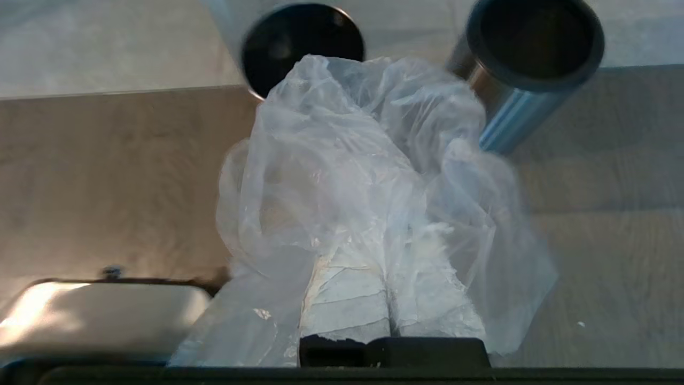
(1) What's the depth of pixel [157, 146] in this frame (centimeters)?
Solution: 80.2 centimeters
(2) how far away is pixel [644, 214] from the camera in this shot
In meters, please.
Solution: 0.765 meters
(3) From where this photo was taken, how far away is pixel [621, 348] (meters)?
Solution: 0.694 meters
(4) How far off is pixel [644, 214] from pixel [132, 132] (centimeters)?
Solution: 118.8 centimeters
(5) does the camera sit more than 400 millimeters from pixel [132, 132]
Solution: Yes
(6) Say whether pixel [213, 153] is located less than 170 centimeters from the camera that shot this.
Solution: Yes
